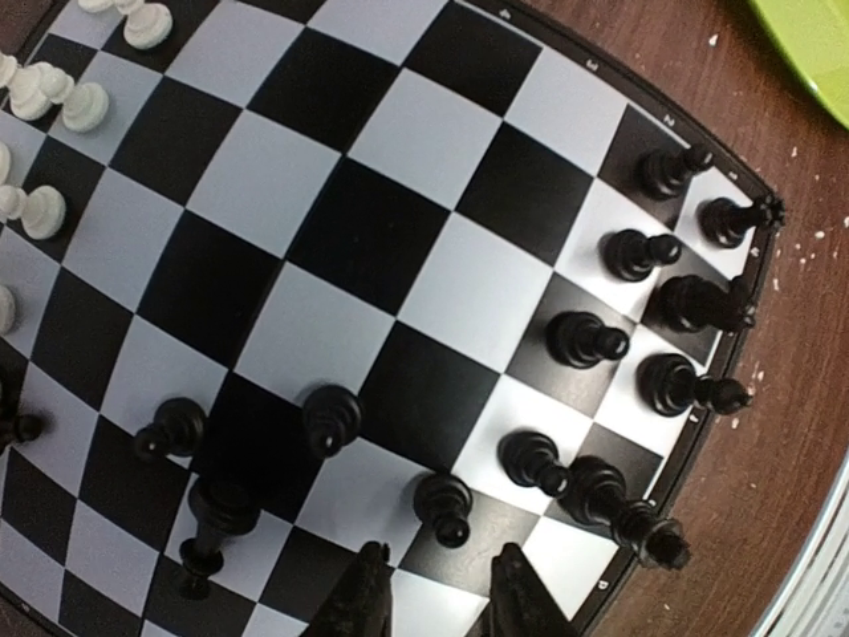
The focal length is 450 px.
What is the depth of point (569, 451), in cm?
12.1
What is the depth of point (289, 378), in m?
0.109
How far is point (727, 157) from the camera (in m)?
0.127
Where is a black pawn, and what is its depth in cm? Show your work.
Position in the image: (443, 500)
Opposite edges: (414, 510), (470, 510)
Span in the image = 470 − 414 = 56 px
True span ≈ 1.4 cm
Depth = focal length × true span / span in the image = 450 × 1.4 / 56 = 11.2 cm
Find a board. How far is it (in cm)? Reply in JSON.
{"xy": [361, 195], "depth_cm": 11.0}
